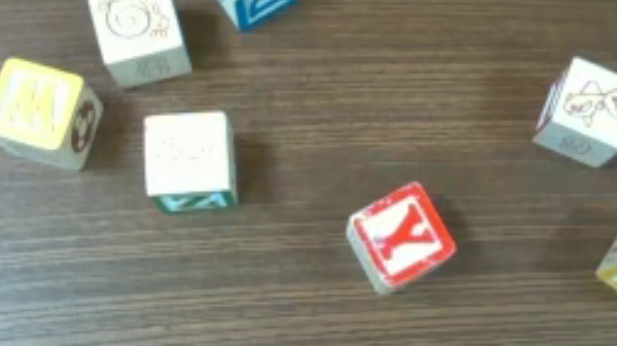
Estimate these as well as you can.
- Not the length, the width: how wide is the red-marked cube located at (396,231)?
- 3.2 cm
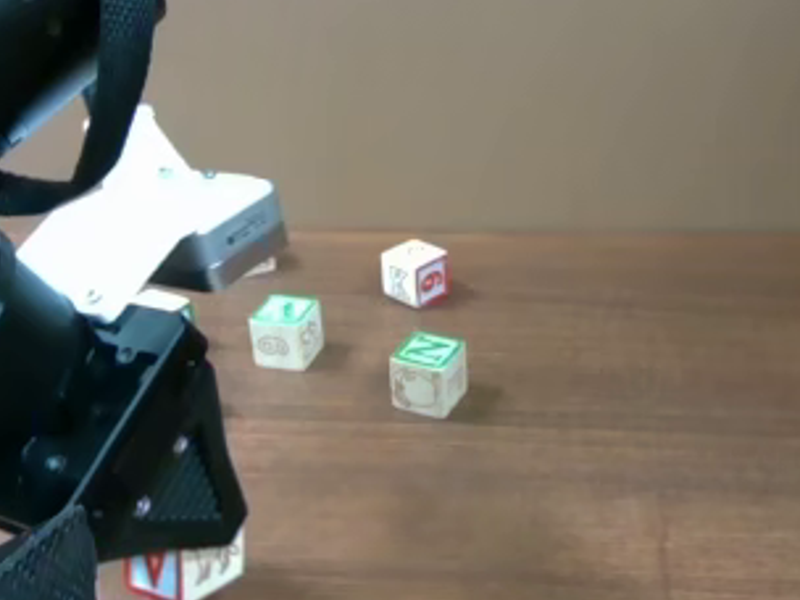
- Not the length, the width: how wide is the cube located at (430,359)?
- 3.8 cm
